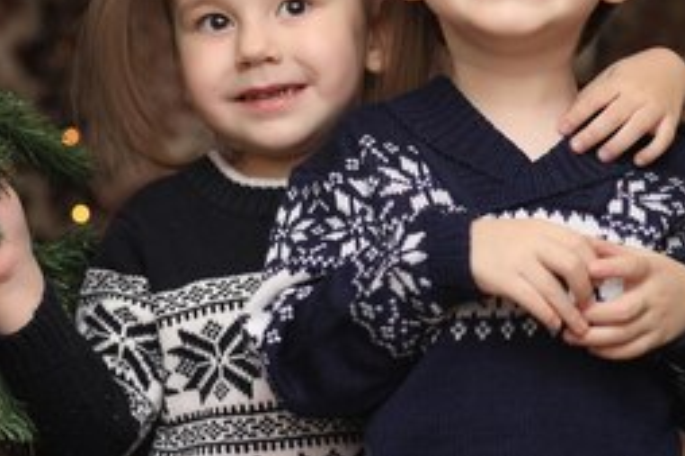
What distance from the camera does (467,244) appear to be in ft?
6.51

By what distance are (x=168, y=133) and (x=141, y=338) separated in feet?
1.41

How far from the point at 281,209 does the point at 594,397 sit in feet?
1.38

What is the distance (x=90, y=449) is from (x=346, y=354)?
34cm

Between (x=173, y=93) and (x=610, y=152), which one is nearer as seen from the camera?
(x=610, y=152)

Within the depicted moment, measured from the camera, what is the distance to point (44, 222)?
3.98 meters

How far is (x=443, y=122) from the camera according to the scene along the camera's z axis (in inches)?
85.9

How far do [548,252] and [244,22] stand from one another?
0.61 m

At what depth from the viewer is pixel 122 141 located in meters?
2.64

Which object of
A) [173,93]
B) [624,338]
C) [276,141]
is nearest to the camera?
[624,338]

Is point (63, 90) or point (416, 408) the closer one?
point (416, 408)

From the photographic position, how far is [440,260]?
6.51 feet

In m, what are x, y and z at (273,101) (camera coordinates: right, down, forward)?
(-0.08, -0.15, 2.39)

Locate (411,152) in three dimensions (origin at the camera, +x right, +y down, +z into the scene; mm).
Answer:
(73, -80, 2166)

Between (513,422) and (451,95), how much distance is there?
39 centimetres

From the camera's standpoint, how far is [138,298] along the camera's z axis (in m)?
2.37

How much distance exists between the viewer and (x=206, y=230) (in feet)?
7.93

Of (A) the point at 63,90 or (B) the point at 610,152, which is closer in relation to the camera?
(B) the point at 610,152

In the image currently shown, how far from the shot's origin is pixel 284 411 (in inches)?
90.4

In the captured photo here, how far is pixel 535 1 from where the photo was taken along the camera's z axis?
2.15 m

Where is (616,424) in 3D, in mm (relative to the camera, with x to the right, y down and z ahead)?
(279, 201, 2058)

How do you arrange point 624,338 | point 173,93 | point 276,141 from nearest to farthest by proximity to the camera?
point 624,338 → point 276,141 → point 173,93

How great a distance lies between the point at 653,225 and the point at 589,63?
1.49ft
